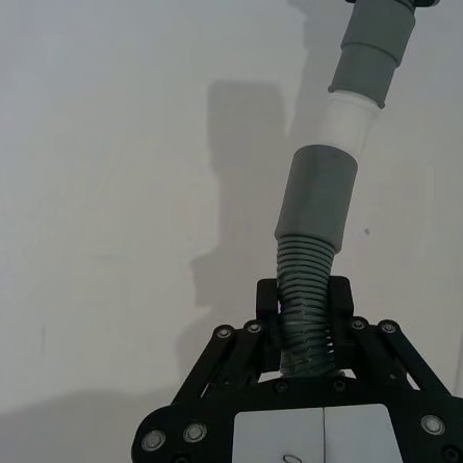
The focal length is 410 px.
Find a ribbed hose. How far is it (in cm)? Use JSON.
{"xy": [304, 257], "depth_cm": 16.2}
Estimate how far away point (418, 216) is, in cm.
33.8
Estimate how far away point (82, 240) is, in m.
0.244
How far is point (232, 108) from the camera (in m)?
0.277
